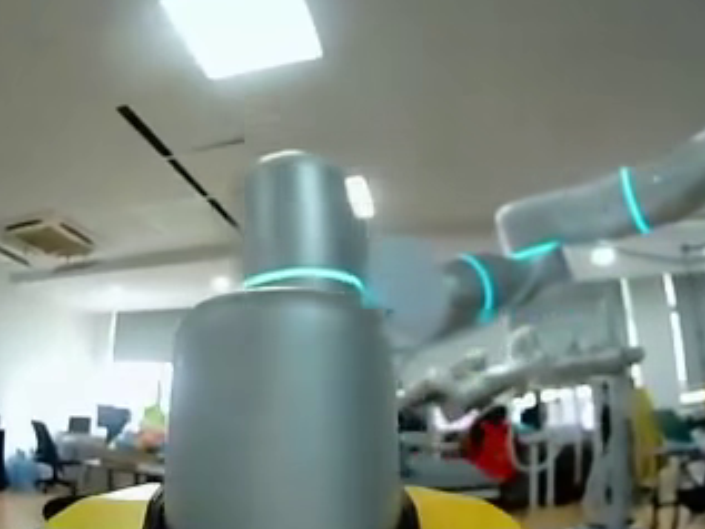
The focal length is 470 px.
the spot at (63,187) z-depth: 3.05 meters.
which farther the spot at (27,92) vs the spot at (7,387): The spot at (7,387).
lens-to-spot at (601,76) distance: 2.27 meters.
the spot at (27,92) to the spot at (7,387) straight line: 3.87 meters.
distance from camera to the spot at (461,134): 2.87 meters.
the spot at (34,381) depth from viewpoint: 4.61 meters.
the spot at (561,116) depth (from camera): 2.66 meters.
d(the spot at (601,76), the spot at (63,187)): 3.71 meters.
